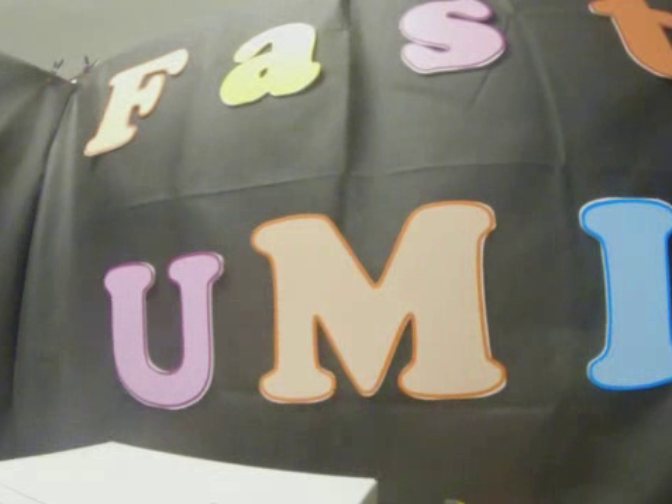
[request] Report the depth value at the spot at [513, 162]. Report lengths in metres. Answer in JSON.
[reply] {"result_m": 0.632}
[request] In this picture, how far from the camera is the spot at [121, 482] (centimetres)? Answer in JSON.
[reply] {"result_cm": 39.6}
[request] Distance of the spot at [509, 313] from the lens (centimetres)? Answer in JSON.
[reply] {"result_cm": 57.3}
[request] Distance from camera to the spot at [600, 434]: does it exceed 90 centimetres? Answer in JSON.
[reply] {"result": false}
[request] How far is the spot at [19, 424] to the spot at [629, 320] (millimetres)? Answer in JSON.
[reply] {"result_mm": 1298}
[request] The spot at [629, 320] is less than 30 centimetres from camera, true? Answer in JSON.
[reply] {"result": false}
